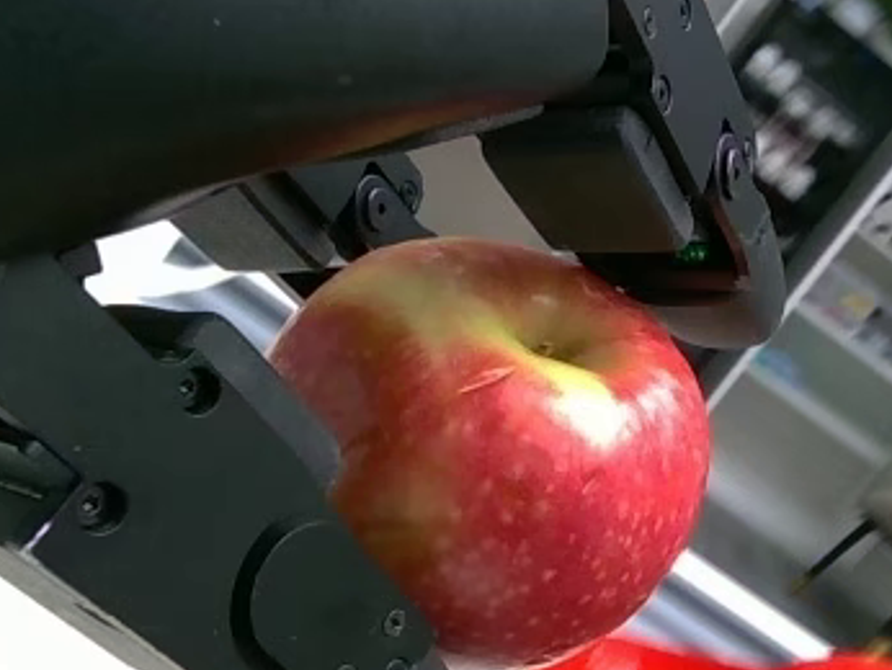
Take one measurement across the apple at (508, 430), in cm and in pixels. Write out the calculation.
Actual size ≈ 6.8 cm
Edges: (372, 253), (641, 603)
Size in pixels = √((641 - 372)² + (603 - 253)²) = 441 px
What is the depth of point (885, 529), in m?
3.393
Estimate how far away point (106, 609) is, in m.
0.086
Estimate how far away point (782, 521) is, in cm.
402.7
